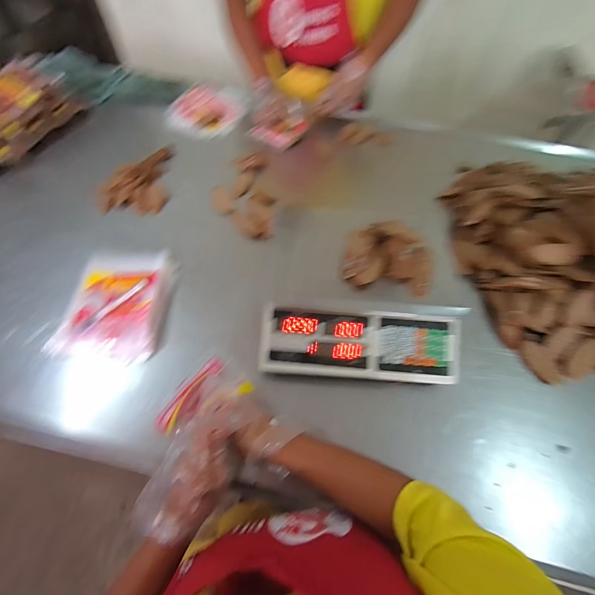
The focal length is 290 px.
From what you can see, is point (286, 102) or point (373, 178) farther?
point (373, 178)

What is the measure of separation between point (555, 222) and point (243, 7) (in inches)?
42.52

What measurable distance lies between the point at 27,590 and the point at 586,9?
3105 millimetres

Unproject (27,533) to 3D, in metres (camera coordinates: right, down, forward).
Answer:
(-0.960, 0.842, 1.016)

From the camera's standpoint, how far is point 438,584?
0.224 meters

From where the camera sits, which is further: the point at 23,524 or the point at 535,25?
the point at 535,25

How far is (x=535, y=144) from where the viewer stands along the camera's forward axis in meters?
0.864

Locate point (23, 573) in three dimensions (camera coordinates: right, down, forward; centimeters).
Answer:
(-93.9, 94.9, 98.0)

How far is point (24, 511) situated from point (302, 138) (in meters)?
1.612

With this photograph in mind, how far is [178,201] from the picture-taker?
71.5 cm

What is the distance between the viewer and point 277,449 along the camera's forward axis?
35.0 cm

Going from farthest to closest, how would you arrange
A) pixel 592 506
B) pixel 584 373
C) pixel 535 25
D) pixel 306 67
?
pixel 535 25
pixel 306 67
pixel 584 373
pixel 592 506

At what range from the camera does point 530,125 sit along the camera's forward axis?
153.6 cm

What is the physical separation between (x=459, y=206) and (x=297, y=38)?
0.678 meters

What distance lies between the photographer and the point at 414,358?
46.4 centimetres

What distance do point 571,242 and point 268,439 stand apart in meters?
0.662

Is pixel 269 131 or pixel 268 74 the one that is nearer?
pixel 269 131

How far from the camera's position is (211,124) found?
2.963 ft

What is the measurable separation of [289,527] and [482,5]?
7.366 feet

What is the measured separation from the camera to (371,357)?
1.517 ft

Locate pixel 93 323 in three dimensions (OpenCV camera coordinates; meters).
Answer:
(-0.362, 0.046, 0.505)

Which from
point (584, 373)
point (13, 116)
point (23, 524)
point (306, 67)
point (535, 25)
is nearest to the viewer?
point (584, 373)

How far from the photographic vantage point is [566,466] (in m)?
0.448
